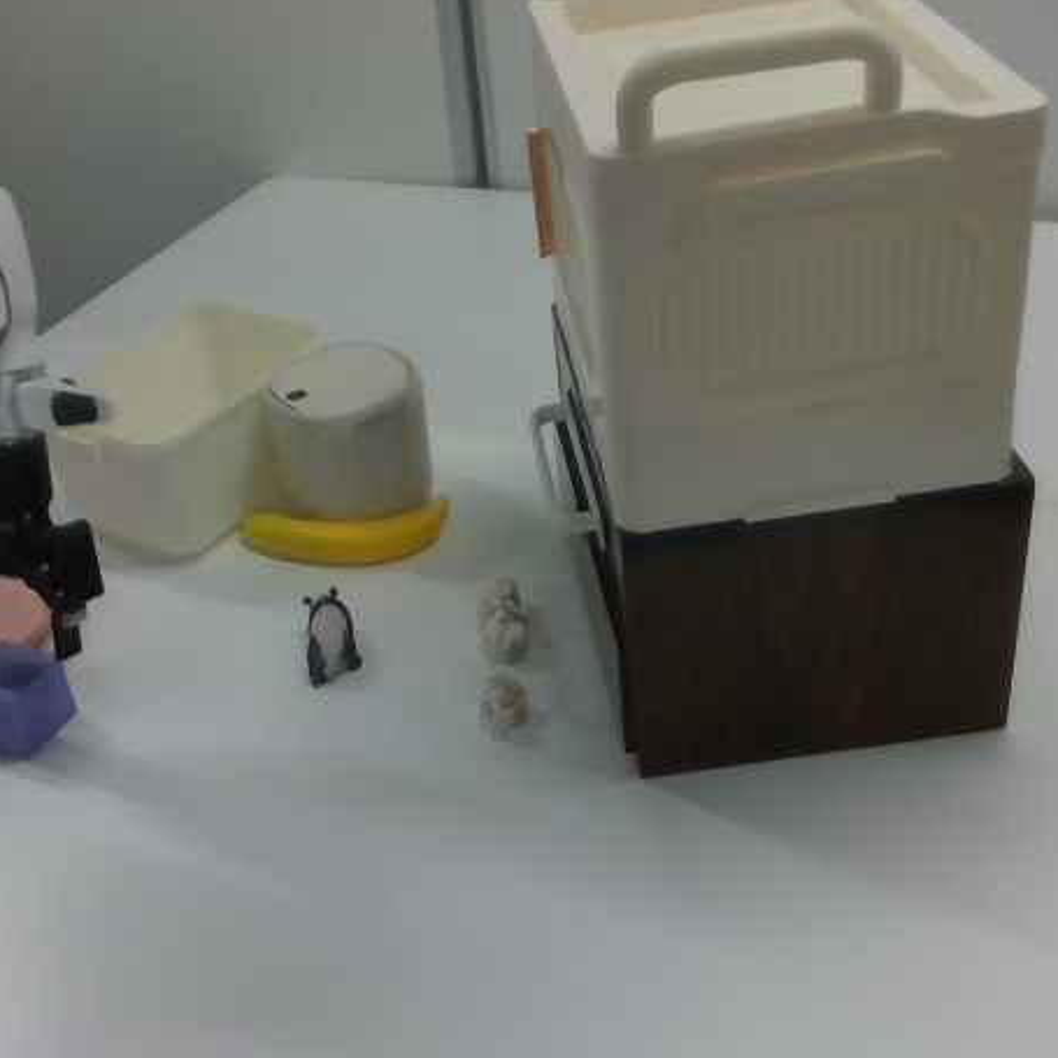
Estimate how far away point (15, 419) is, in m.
1.00
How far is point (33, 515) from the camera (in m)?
1.02
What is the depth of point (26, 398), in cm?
99.7
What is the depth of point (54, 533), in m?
1.01
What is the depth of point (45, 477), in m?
1.04
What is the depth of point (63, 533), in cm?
100.9
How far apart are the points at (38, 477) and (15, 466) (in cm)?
2.3
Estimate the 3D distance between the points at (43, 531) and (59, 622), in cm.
6.8
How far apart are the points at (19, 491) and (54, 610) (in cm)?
9.0
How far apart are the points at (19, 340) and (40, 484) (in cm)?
10.7
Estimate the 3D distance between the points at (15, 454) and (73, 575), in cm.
9.6
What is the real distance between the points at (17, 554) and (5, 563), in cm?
2.1
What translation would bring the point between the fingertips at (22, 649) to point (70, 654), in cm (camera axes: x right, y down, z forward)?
4.4, 0.1, -2.5
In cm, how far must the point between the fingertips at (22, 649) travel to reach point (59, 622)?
5.9
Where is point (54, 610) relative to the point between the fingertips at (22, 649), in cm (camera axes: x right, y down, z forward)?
3.7, -3.4, -4.4
